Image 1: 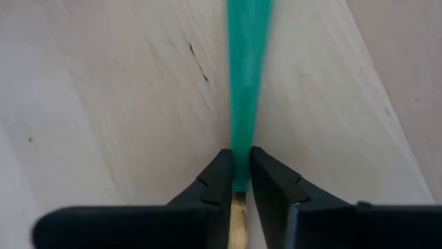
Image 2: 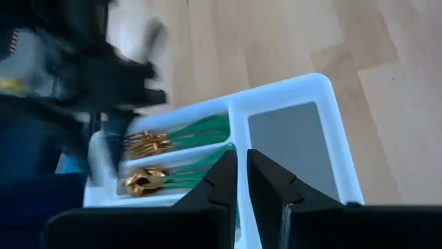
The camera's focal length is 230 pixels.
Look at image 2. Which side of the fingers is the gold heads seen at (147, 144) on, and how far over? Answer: Left: 13cm.
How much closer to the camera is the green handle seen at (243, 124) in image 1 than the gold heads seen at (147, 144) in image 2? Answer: 28cm.
